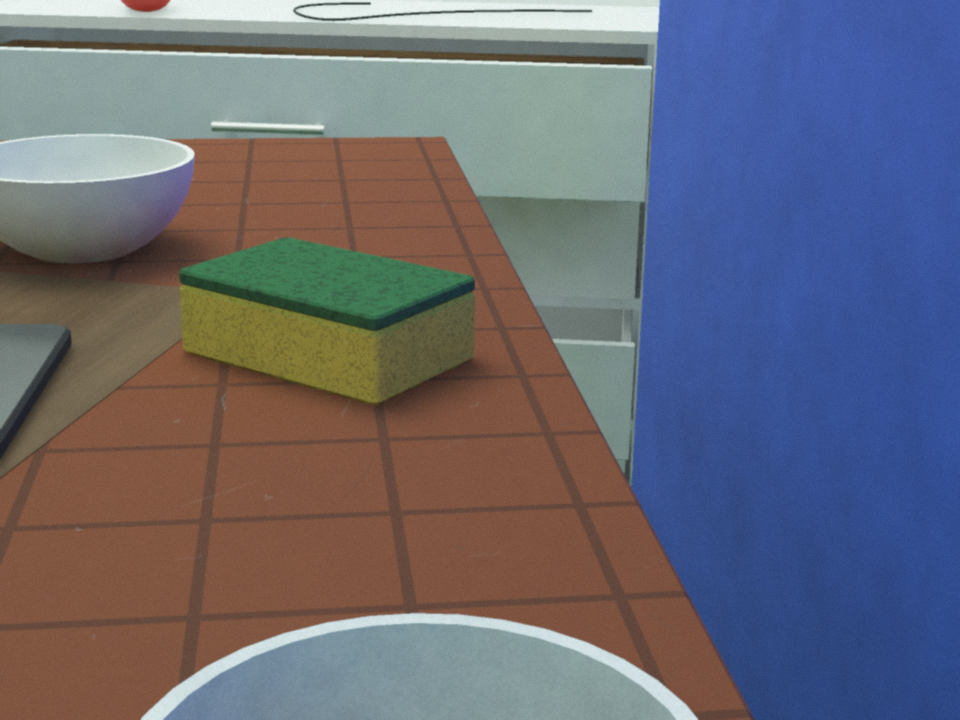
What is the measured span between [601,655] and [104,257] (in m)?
0.538

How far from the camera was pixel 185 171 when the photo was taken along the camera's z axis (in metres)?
0.709

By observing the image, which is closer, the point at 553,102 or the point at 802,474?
the point at 802,474

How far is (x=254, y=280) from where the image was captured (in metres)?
0.564

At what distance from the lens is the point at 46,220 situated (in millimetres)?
672

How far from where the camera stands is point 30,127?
1553mm

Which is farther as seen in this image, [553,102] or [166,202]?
[553,102]

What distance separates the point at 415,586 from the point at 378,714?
173 mm

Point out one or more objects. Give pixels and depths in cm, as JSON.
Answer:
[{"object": "bowl", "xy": [89, 205], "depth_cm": 67.1}]

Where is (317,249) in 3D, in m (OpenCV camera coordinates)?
(-0.070, -0.048, 0.609)

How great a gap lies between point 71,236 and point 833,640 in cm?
43.2

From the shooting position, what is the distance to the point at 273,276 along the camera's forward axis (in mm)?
570

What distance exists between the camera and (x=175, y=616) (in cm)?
38.9

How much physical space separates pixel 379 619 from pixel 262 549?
0.203m

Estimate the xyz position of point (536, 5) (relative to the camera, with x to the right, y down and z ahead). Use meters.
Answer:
(0.075, -0.470, 1.875)

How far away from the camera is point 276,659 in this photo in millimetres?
222

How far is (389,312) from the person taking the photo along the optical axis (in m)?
0.530

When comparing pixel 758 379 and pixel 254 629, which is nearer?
pixel 254 629
